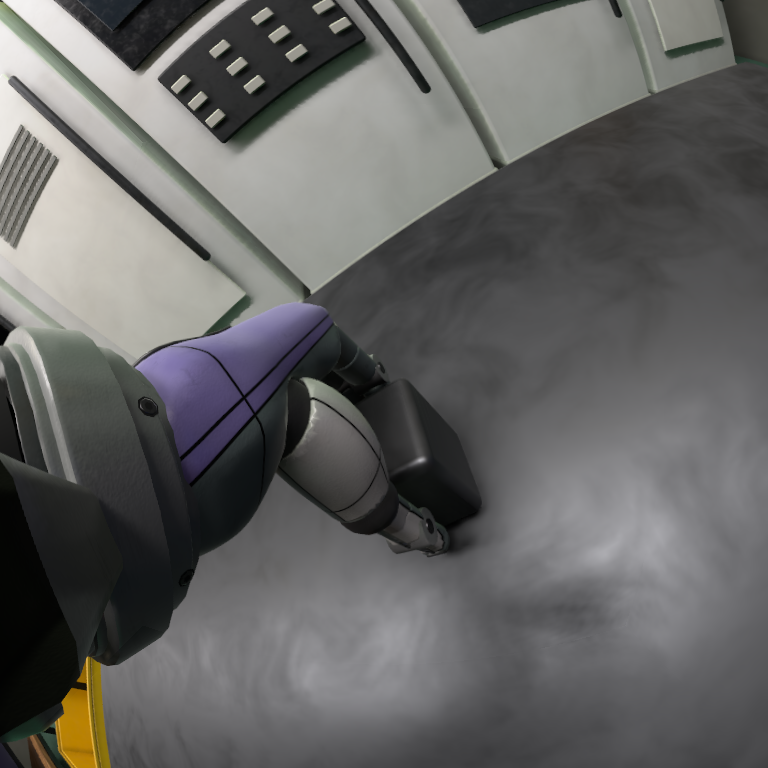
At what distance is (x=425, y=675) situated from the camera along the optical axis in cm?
13.0

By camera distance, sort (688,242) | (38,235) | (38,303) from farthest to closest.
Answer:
(38,303) → (38,235) → (688,242)

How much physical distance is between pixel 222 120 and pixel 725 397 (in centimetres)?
145.2

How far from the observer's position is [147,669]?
224 mm

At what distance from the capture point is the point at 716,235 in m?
0.15

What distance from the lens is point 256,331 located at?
0.09 m

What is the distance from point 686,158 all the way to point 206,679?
0.58 meters

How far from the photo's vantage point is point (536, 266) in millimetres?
223

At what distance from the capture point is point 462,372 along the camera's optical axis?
0.21 m

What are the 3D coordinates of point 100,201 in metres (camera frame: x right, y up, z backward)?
(-1.142, 0.735, -0.985)

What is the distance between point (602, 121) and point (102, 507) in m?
0.48

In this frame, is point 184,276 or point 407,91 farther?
point 184,276

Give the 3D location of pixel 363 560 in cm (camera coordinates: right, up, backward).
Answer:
(-1.1, -9.9, -18.3)

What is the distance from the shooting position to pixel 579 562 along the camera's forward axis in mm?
124

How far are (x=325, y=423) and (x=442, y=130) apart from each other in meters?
1.51

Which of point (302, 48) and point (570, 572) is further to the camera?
point (302, 48)

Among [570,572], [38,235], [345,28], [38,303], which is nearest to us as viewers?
[570,572]

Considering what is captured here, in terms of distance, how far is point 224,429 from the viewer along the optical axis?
63 mm

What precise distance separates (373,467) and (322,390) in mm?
27

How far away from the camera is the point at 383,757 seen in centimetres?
10.9

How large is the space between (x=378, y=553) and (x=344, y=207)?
1.43 m

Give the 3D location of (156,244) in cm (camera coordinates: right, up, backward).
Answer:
(-94.9, 58.2, -120.3)

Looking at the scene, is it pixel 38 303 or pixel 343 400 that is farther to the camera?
pixel 38 303
